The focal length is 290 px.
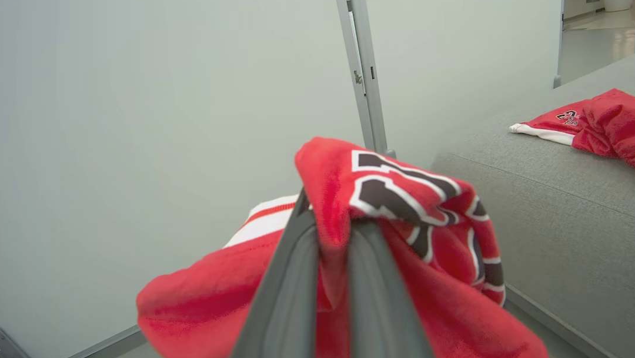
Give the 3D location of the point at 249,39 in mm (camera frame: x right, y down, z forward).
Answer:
(-152, -311, 623)

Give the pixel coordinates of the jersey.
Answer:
[418, 201]

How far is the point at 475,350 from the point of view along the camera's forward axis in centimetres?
9.0

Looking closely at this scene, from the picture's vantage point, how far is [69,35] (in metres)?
0.490

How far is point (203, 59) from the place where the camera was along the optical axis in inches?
23.55

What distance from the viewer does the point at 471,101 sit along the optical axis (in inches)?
38.26

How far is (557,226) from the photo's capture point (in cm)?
40.5

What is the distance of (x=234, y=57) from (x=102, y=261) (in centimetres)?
53.4

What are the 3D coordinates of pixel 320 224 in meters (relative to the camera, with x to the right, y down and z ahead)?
(0.001, 0.012, 0.078)

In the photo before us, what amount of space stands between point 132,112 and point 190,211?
251 mm

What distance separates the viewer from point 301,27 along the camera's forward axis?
2.171 ft

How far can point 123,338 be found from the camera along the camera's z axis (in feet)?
2.442

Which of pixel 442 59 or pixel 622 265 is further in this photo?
pixel 442 59

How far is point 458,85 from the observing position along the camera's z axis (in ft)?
3.036

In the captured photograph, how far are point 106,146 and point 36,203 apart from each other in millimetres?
170

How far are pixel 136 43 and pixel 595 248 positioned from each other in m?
0.819

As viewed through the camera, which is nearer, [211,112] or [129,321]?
[211,112]
